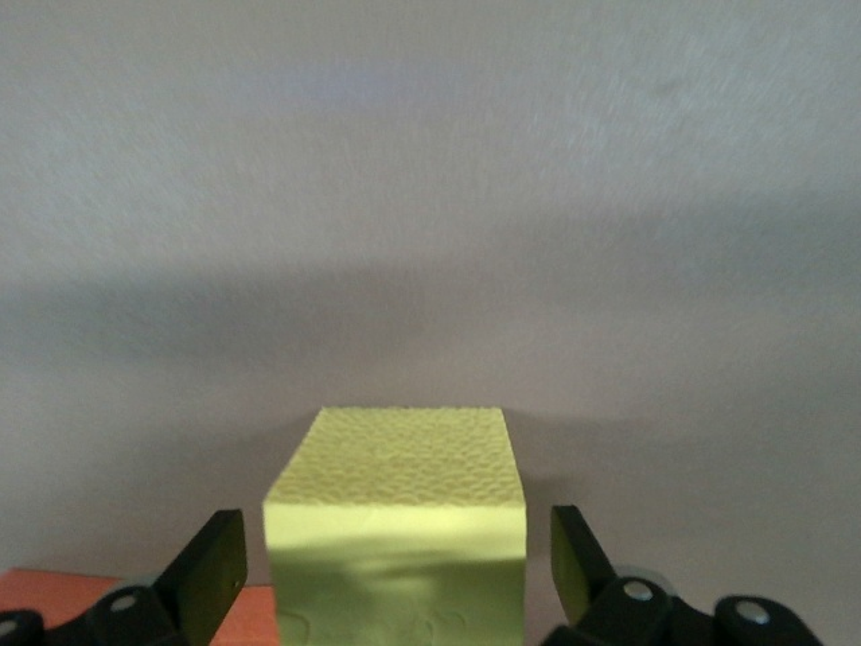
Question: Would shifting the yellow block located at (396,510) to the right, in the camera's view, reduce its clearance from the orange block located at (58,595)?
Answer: No.

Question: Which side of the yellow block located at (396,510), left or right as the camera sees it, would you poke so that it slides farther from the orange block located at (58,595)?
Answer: Left.

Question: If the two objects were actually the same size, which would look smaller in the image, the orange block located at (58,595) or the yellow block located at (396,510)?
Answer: The orange block.

